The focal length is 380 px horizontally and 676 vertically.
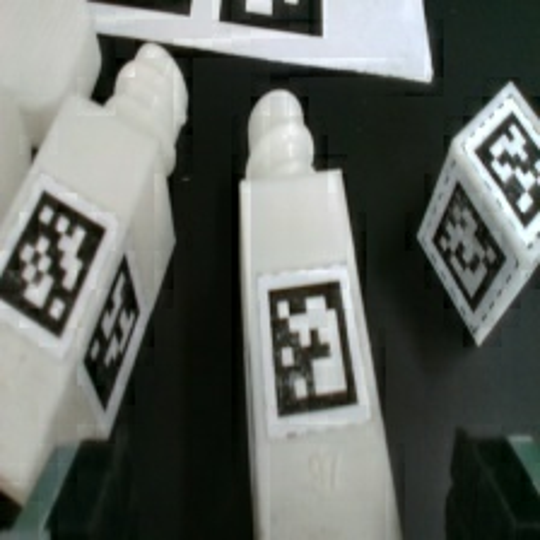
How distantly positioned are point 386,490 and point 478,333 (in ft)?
0.218

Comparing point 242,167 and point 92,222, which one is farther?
point 242,167

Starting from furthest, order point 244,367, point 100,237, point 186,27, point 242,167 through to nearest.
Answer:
point 186,27 > point 242,167 > point 244,367 > point 100,237

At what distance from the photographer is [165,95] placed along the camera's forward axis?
130 mm

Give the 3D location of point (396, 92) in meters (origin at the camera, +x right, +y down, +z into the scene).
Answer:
(0.055, -0.043, 0.170)

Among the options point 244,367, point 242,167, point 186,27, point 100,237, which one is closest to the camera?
point 100,237

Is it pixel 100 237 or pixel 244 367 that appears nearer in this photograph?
pixel 100 237

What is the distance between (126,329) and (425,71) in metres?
0.142

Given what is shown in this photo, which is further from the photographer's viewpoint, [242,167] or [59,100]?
[242,167]

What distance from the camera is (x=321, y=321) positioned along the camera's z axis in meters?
0.098

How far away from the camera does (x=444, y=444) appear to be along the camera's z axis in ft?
0.400

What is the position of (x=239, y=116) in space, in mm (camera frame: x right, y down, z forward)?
(-14, -35, 159)

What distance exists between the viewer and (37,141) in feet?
0.432

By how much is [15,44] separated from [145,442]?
3.53 inches

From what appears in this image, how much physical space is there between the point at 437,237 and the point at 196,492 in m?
0.096

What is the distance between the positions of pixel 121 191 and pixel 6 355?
35 mm

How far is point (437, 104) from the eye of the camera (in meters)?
0.169

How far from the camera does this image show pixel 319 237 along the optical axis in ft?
0.349

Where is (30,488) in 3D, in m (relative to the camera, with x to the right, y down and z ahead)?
(-0.053, 0.027, 0.083)

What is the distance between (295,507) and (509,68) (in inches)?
6.51

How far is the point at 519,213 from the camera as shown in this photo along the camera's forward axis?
114 millimetres

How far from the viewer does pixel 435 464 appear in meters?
0.120

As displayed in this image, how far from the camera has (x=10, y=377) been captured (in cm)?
8.8
